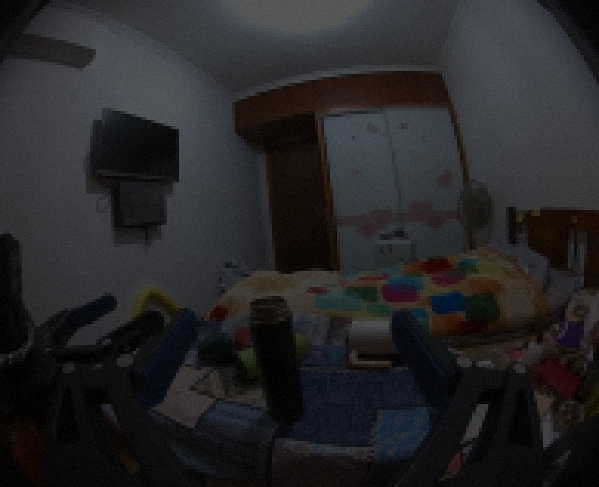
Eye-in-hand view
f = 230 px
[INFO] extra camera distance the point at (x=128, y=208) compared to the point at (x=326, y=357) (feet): 2.1
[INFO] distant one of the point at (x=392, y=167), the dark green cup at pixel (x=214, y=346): point at (x=392, y=167)
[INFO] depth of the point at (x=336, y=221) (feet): 7.7
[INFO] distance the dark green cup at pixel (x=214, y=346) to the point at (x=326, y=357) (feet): 0.9
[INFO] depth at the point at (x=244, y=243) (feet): 8.7
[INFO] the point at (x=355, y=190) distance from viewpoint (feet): 7.4
